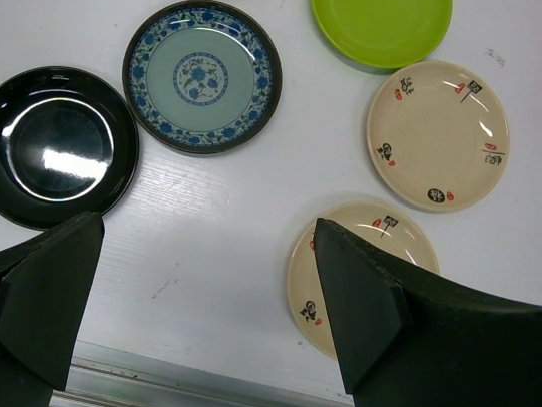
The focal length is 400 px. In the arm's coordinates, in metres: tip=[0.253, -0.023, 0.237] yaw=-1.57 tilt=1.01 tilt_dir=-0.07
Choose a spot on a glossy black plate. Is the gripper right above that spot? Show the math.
Glossy black plate: at (53, 155)
Spot straight below the gripper: (188, 227)
Gap right in the image ≈ -0.126 m
Gap up in the image ≈ 0.065 m
Image right, in the arm's axes = (cos(yaw), sin(yaw)) = (cos(-1.57), sin(-1.57)) = (0.001, -1.000)
Image up, in the arm's axes = (-sin(yaw), cos(yaw)) = (1.000, 0.001)
Move = gap right × image right + gap up × image up = -0.126 × (0.001, -1.000) + 0.065 × (1.000, 0.001) = (0.065, 0.126) m
New position = tip + move = (0.253, -0.023) + (0.065, 0.126) = (0.318, 0.103) m
Length of the move = √(0.065² + 0.126²) = 0.142 m
Lined up (within 0.02 m)? 0.142 ≥ 0.02, so no
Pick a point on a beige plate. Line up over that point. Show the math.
Beige plate: at (436, 125)
Spot straight below the gripper: (188, 227)
Gap right in the image ≈ 0.253 m
Gap up in the image ≈ 0.106 m
Image right, in the arm's axes = (cos(yaw), sin(yaw)) = (cos(-1.57), sin(-1.57)) = (0.001, -1.000)
Image up, in the arm's axes = (-sin(yaw), cos(yaw)) = (1.000, 0.001)
Move = gap right × image right + gap up × image up = 0.253 × (0.001, -1.000) + 0.106 × (1.000, 0.001) = (0.106, -0.253) m
New position = tip + move = (0.253, -0.023) + (0.106, -0.253) = (0.359, -0.276) m
Length of the move = √(0.106² + (-0.253)²) = 0.274 m
Lined up before the move (within 0.02 m)? 0.274 ≥ 0.02, so no
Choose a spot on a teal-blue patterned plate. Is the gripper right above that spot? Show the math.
Teal-blue patterned plate: at (202, 68)
Spot straight below the gripper: (188, 227)
Gap right in the image ≈ 0.011 m
Gap up in the image ≈ 0.154 m
Image right, in the arm's axes = (cos(yaw), sin(yaw)) = (cos(-1.57), sin(-1.57)) = (0.001, -1.000)
Image up, in the arm's axes = (-sin(yaw), cos(yaw)) = (1.000, 0.001)
Move = gap right × image right + gap up × image up = 0.011 × (0.001, -1.000) + 0.154 × (1.000, 0.001) = (0.154, -0.011) m
New position = tip + move = (0.253, -0.023) + (0.154, -0.011) = (0.407, -0.034) m
Length of the move = √(0.154² + (-0.011)²) = 0.154 m
Lined up (within 0.02 m)? 0.154 ≥ 0.02, so no
